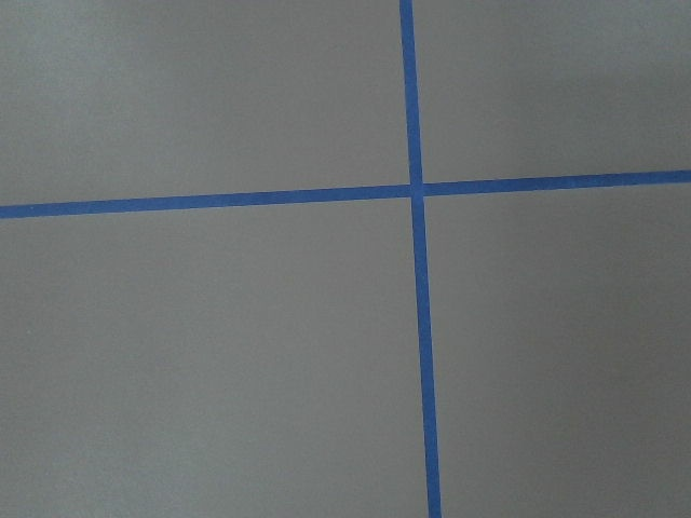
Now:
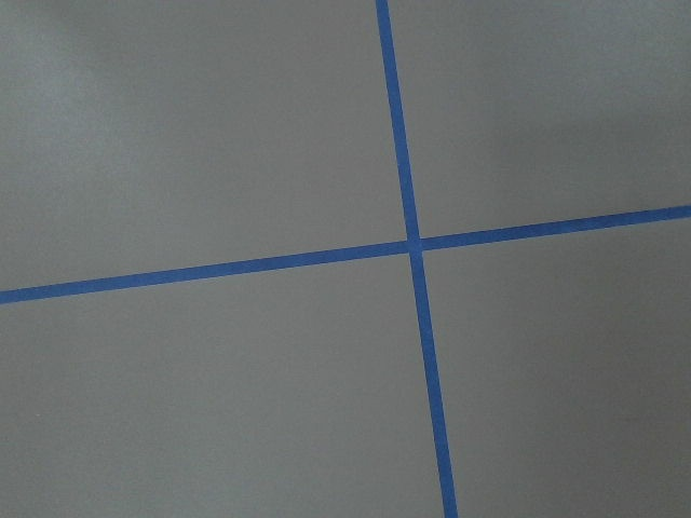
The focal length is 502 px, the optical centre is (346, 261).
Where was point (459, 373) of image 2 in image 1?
[451, 321]
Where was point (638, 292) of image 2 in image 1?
[637, 253]
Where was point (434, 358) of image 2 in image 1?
[427, 304]
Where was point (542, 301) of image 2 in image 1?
[540, 255]
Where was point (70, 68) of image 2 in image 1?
out of view
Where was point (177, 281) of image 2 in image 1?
[174, 208]
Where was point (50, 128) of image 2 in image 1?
[51, 43]
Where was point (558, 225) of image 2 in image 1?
[564, 179]
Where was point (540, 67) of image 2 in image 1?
[560, 15]
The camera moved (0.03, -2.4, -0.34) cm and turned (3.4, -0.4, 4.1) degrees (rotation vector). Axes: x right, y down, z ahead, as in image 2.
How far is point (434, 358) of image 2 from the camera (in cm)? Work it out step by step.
In image 1: (427, 304)
Lens distortion: small
With the camera's turn undone = (427, 304) rotated by (-3.4, 0.4, -4.1) degrees = (435, 328)
Shift in y = 328 - 358 = -30 px
Pixels from centre = 328 - 261 = 67 px
Depth = (focal length * move down - pixels from centre * move ahead) / shift = (502 * (-2.4) - 67 * (-0.34)) / (-30) = (-1204.8 - (-22.78)) / (-30) = -1182.02 / (-30) = 39.4 cm
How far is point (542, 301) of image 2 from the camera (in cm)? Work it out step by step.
In image 1: (540, 255)
Lens distortion: small
With the camera's turn undone = (540, 255) rotated by (-3.4, 0.4, -4.1) degrees = (544, 271)
Shift in y = 271 - 301 = -30 px
Pixels from centre = 271 - 261 = 10 px
Depth = (focal length * move down - pixels from centre * move ahead) / shift = (502 * (-2.4) - 10 * (-0.34)) / (-30) = (-1204.8 - (-3.4)) / (-30) = -1201.4 / (-30) = 40.0 cm
